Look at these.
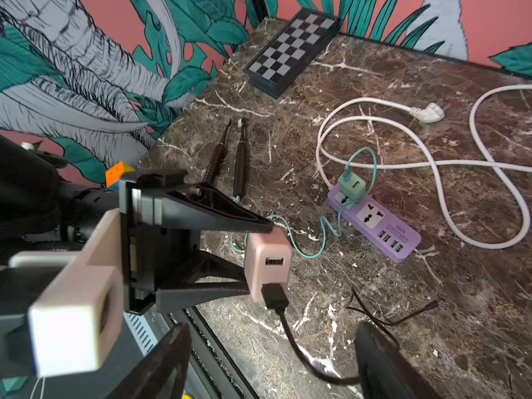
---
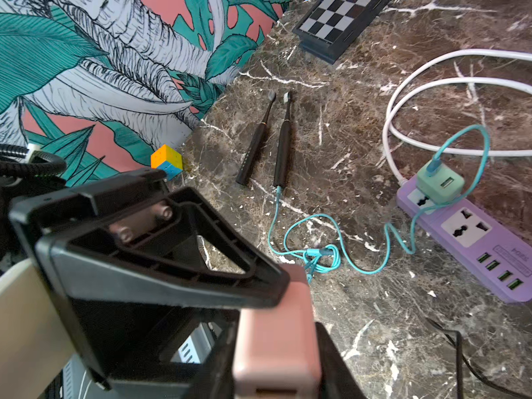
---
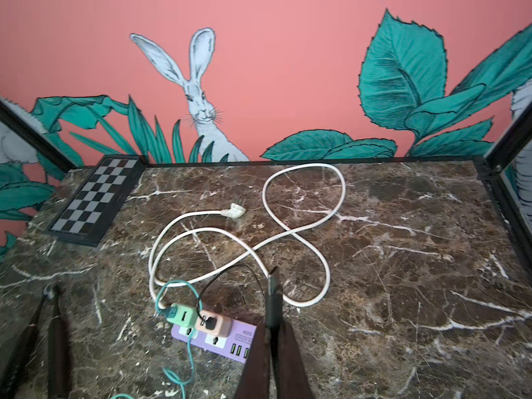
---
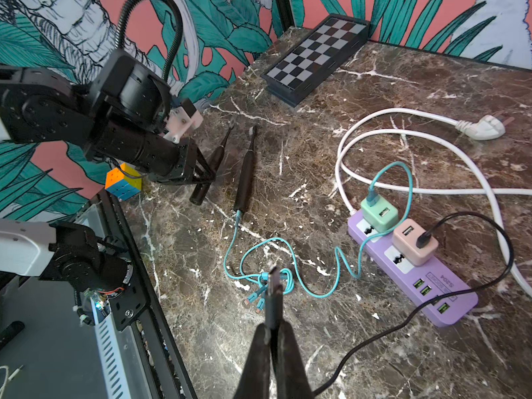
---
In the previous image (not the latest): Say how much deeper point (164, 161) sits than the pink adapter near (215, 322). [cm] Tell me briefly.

37.3 cm, approximately.

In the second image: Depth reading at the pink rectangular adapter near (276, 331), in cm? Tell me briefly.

7.1 cm, roughly.

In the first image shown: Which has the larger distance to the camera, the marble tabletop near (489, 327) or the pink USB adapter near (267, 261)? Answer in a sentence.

It would be the marble tabletop.

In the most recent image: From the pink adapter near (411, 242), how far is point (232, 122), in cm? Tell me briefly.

Roughly 48.4 cm.

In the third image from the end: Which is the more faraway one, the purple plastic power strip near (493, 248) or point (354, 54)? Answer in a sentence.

Point (354, 54) is deeper.

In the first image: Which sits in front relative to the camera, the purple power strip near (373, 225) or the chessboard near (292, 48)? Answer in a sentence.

The purple power strip sits closer.

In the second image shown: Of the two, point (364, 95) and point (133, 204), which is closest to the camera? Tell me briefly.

Closer: point (133, 204)

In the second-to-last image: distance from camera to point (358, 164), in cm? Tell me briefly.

About 53.6 cm.

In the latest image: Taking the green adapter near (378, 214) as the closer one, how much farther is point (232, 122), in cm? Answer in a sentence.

The gap is 32.0 cm.

